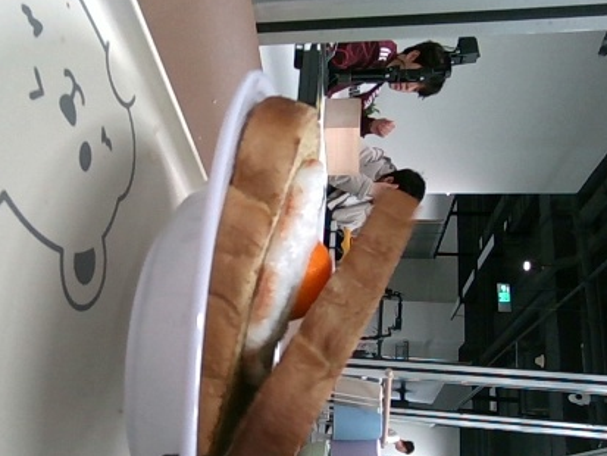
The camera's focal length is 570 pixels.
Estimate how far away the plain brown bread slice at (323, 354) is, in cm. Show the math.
Actual size ≈ 1.8 cm
Edges: (292, 337), (344, 366)
Size in pixels = √((344 - 292)² + (366 - 337)²) = 60 px
Distance from the camera = focal length × actual size / size in pixels = 570 × 1.8 / 60 = 17.1 cm
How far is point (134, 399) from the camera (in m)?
0.17
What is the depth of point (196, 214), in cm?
17.7
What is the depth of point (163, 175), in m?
0.29
